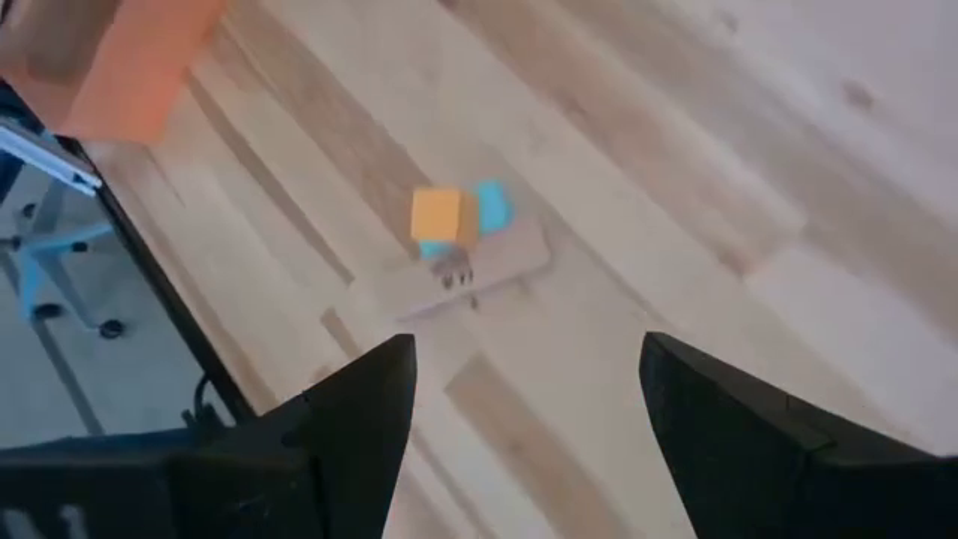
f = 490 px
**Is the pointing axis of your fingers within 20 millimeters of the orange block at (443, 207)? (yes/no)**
No

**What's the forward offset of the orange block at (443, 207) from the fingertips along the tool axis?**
Approximately 17.6 centimeters

